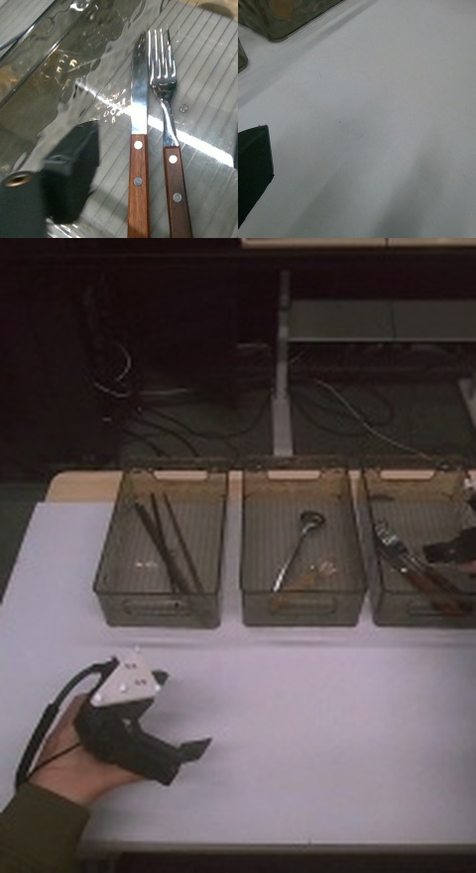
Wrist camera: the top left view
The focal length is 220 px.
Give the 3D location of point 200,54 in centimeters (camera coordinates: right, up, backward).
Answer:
(7.7, 6.2, -19.6)

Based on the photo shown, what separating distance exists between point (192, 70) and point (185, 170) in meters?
0.091

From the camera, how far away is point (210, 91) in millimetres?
180

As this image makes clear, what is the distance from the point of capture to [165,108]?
0.181 meters

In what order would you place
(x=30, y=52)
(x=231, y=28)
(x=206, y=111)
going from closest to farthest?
1. (x=30, y=52)
2. (x=206, y=111)
3. (x=231, y=28)

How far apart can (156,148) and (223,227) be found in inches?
2.92

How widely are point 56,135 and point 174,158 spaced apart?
103mm

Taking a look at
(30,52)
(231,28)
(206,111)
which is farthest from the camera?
(231,28)

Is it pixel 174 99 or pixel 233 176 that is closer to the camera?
pixel 233 176

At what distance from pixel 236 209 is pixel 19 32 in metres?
0.273

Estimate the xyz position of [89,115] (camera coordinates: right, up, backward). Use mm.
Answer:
(-25, 3, -194)

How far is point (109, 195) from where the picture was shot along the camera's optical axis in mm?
167

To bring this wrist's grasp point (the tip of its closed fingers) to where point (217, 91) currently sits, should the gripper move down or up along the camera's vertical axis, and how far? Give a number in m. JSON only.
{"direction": "up", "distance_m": 0.030}

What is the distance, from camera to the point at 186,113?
177 millimetres

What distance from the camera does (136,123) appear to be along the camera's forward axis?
0.579 ft

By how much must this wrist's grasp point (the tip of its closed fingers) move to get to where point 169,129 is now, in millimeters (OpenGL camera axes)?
(18, -2, -62)

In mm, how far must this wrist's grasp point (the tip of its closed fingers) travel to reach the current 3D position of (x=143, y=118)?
67

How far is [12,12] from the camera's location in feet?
0.872

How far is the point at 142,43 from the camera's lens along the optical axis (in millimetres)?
209

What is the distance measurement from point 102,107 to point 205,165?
99 mm

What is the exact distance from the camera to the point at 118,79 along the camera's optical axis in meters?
0.202

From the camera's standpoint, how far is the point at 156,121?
180 mm

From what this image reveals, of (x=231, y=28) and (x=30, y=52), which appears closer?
(x=30, y=52)

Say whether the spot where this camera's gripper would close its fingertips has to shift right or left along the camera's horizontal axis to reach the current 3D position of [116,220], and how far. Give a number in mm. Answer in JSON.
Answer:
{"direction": "left", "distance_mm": 24}

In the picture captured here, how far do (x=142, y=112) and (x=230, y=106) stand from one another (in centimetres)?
7.5

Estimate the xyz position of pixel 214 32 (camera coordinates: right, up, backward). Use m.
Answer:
(0.094, 0.086, -0.201)
